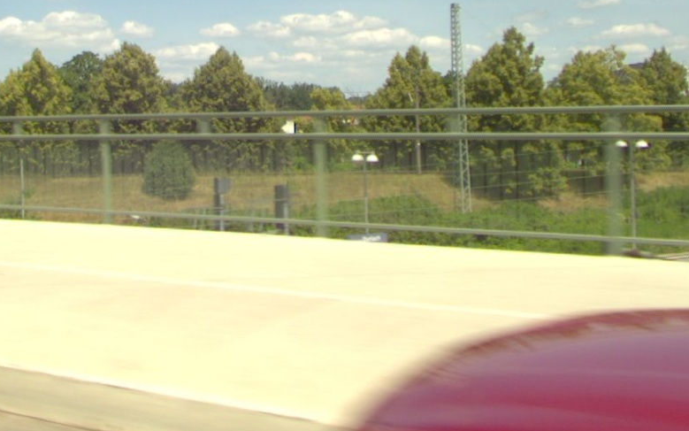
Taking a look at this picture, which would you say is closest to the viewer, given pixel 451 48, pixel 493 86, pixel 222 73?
pixel 451 48

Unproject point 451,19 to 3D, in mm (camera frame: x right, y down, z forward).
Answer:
(7469, -13540, 64417)

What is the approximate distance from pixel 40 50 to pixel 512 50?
39.7 m

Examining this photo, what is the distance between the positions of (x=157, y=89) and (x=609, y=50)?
38.0 m

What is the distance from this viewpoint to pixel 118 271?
23.2 feet

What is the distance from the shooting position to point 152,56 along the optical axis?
75.9m

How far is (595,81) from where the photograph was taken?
3096 inches

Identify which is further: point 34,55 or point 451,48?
point 34,55

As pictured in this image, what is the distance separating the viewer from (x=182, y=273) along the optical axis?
7039 millimetres

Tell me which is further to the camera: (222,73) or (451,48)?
(222,73)

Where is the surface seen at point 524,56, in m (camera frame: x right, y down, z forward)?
(13.93, -12.26, 72.76)

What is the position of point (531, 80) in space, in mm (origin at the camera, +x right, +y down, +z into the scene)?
(13973, -10167, 70884)

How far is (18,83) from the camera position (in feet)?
234

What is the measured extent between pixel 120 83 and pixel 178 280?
71.9 metres

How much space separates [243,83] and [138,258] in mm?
70911

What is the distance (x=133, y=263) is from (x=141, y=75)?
2744 inches

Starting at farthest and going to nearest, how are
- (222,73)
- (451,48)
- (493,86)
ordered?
(222,73) → (493,86) → (451,48)

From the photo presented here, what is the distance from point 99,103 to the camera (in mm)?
75427

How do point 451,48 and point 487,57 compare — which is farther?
point 487,57

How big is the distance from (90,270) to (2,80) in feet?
236

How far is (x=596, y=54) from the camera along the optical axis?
7774 cm

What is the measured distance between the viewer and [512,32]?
72.6 metres

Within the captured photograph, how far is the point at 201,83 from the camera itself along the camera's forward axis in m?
77.8
